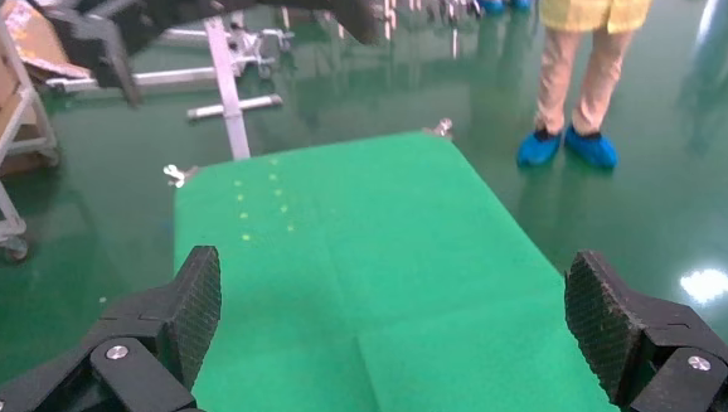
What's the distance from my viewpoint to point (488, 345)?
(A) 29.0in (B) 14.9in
A
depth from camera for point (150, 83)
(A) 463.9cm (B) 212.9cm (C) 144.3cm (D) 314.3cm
D
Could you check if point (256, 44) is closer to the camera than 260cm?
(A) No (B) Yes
A
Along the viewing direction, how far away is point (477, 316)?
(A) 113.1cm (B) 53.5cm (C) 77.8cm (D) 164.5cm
C
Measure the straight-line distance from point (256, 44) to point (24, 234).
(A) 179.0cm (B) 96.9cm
A
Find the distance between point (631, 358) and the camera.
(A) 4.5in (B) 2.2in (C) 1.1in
A
